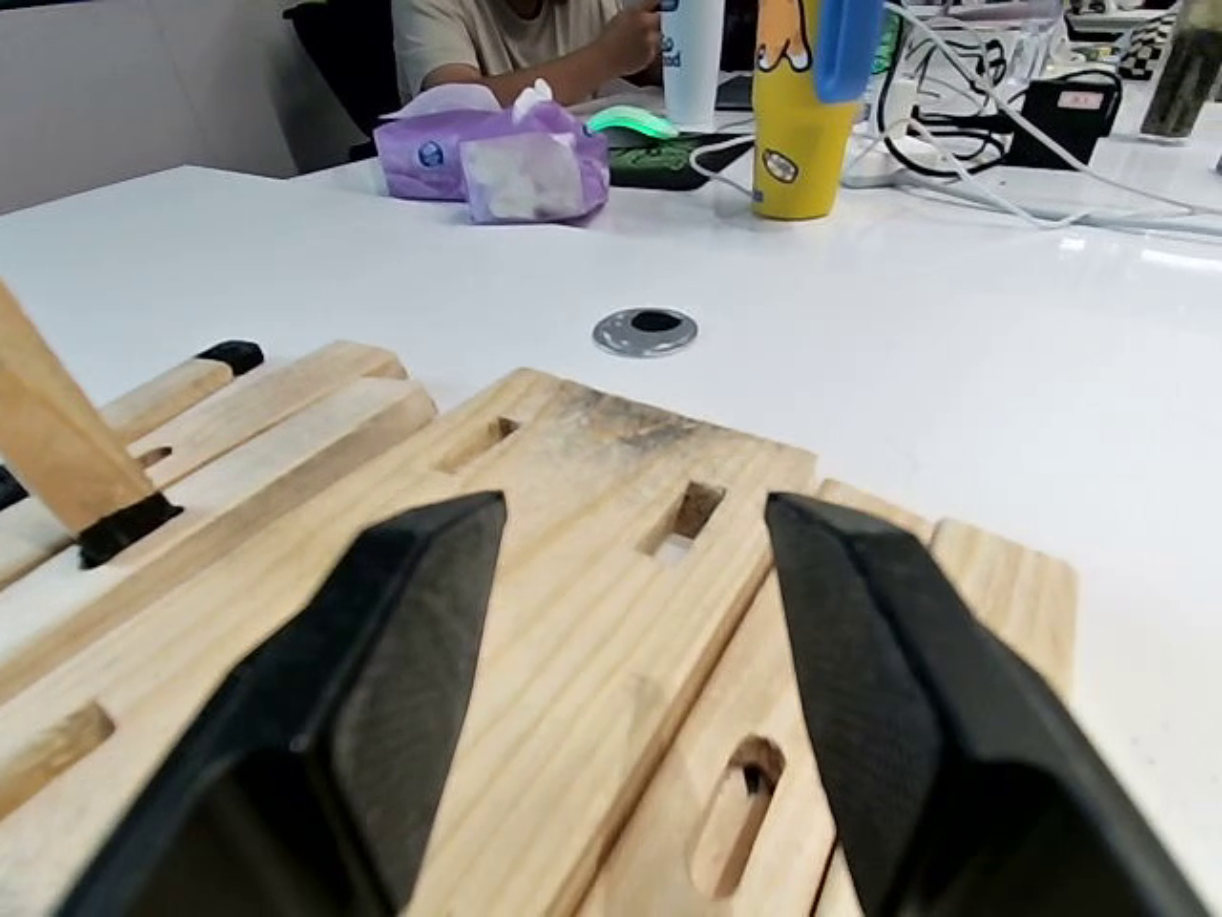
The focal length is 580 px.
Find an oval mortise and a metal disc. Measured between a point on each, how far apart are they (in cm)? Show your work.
Oval mortise: pixel (749, 782), depth ≈ 12.6 cm
Metal disc: pixel (634, 333), depth ≈ 32.1 cm
Offset in the image plane ≈ 15.1 cm
Depth offset = 32.1 - 12.6 = 19.5 cm
Straight-line distance = √(offset in the image plane² + depth offset²) = √(15.1² + 19.5²) = 24.7 cm
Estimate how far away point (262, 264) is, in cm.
43.5
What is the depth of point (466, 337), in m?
0.328
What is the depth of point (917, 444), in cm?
23.4
